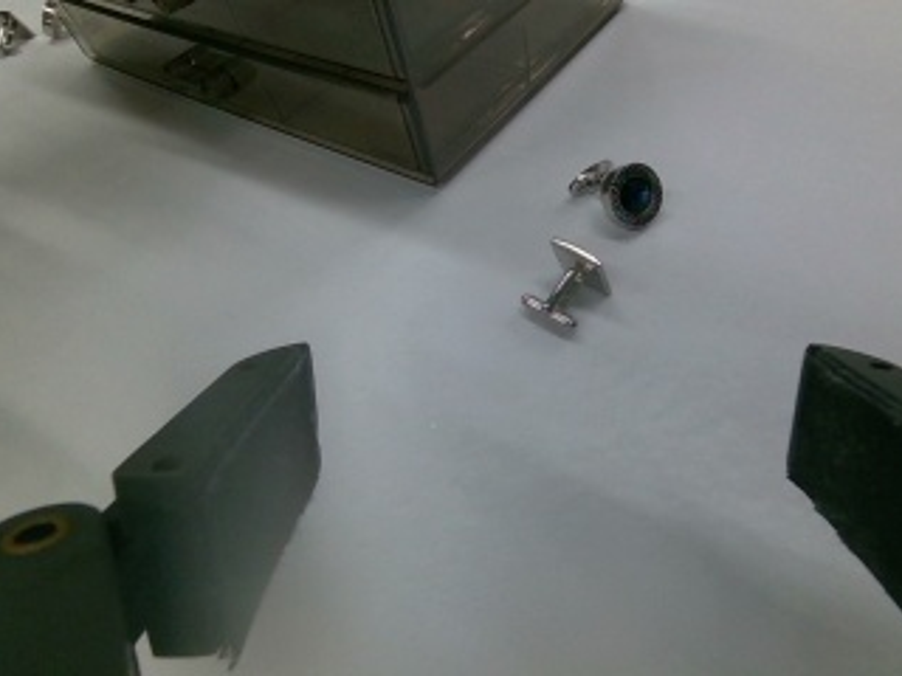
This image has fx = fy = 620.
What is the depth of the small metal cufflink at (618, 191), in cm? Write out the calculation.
Actual span ≈ 1.5 cm
Edge pixels: (607, 210), (635, 164)
Apparent span = √((635 − 607)² + (210 − 164)²) = 54 px
Distance from the camera = focal length × actual span ÷ apparent span = 620 × 1.5 ÷ 54 = 17.2 cm
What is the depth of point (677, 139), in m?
0.200
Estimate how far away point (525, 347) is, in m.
0.161
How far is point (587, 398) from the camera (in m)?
0.149
